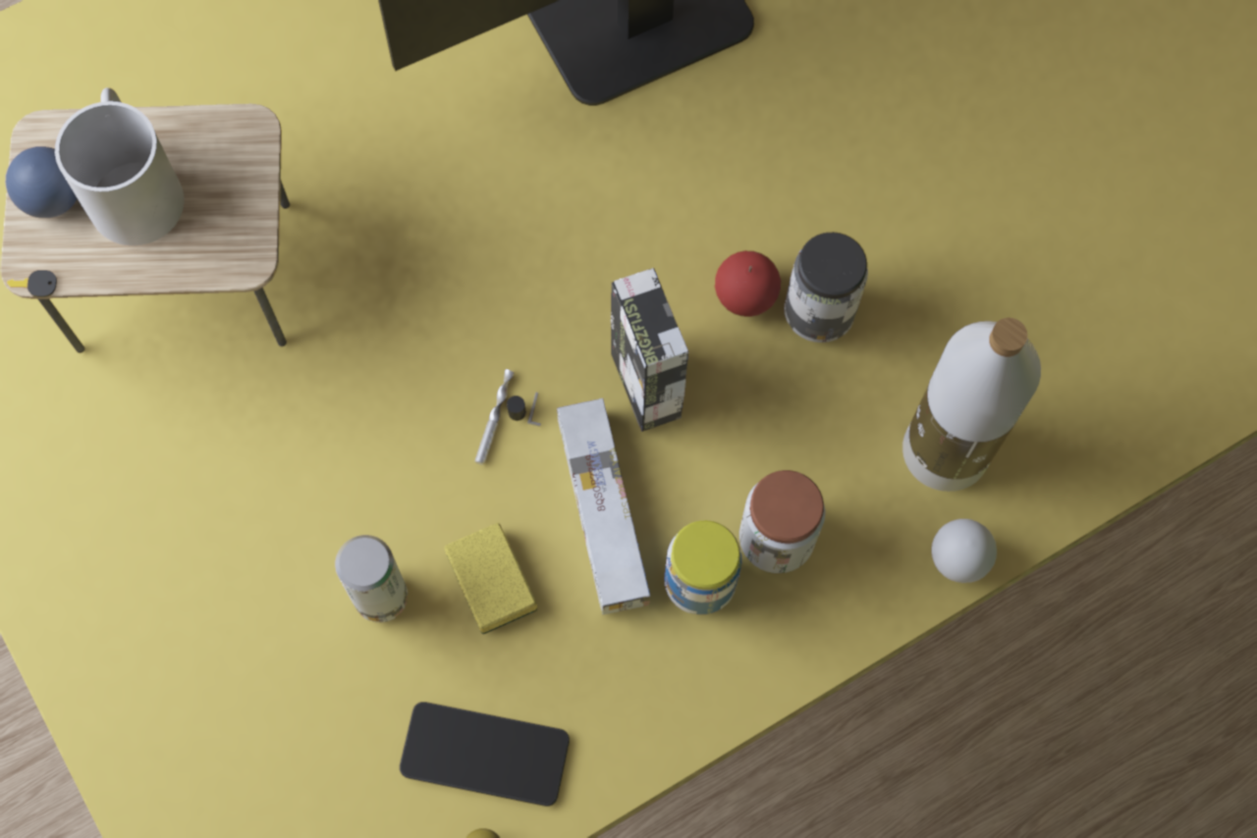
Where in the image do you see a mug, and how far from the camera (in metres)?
(113, 159), 1.726 metres

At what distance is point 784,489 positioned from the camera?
1.72 m

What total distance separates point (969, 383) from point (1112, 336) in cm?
35.6

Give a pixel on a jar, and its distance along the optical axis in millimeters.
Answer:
[782, 521], 1705 millimeters

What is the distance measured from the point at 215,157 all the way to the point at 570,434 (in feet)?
1.42

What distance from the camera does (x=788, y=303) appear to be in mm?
1865

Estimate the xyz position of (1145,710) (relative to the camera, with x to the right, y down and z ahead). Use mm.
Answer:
(737, 417, 2619)

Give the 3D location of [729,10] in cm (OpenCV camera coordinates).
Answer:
(11.0, -44.7, 200.7)

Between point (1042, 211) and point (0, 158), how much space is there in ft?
3.63

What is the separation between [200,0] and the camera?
201.6cm

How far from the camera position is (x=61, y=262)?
1.71m

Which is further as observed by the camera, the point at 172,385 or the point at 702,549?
the point at 172,385

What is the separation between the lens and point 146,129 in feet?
5.44

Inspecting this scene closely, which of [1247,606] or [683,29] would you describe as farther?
[1247,606]

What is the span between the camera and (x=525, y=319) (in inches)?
74.57

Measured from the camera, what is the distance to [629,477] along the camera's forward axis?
183.9 cm

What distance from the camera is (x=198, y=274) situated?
1.71 m

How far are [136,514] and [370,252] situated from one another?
35.9 cm

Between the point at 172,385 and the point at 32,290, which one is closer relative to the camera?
the point at 32,290
